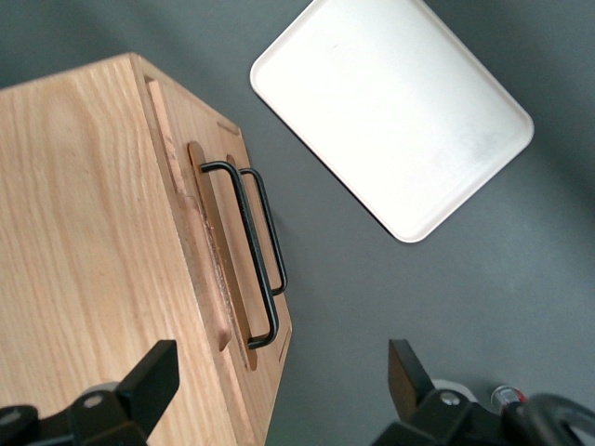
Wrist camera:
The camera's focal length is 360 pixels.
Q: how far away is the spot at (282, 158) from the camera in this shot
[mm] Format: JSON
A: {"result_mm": 573}
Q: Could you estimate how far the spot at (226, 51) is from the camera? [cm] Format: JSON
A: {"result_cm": 56.0}
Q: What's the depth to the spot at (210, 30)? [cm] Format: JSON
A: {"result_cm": 55.8}
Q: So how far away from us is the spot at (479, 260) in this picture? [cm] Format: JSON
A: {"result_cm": 56.8}
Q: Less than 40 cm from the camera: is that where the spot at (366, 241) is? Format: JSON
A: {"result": false}
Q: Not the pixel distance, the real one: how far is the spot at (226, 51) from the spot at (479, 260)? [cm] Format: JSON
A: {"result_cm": 51.9}
